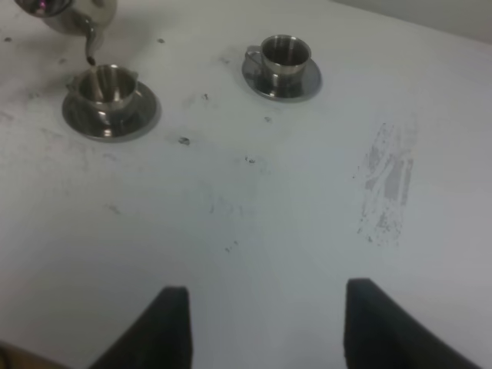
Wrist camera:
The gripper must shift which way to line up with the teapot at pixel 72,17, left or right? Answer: left
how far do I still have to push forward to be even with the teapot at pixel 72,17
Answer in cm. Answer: 36.4 centimetres
